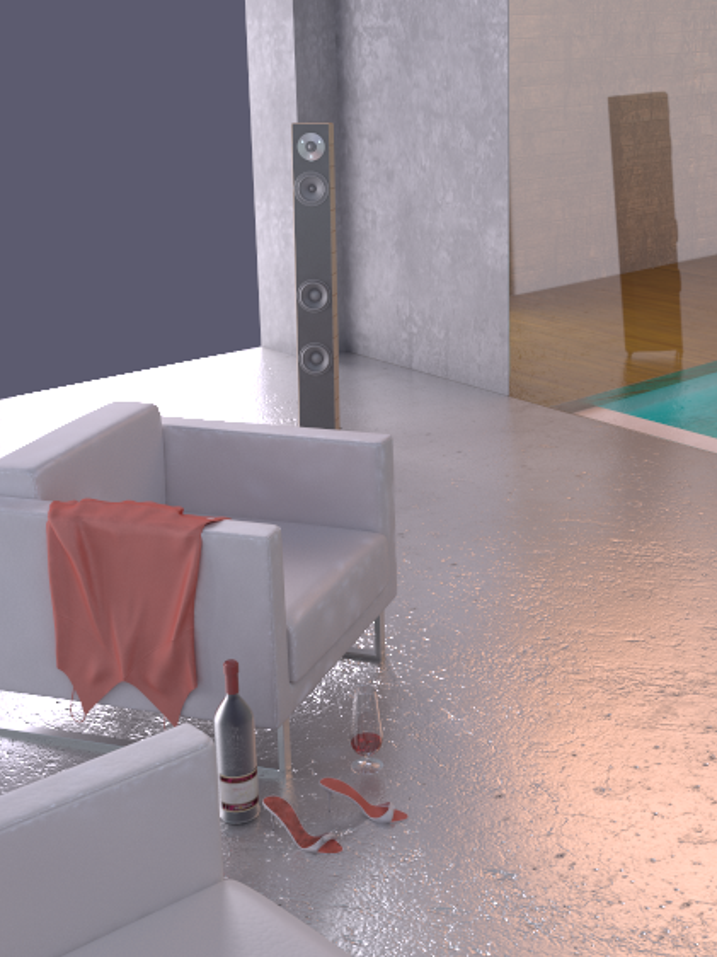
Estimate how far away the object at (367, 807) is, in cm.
392.4
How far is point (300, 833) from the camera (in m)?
3.760
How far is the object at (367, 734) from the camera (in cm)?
413.7
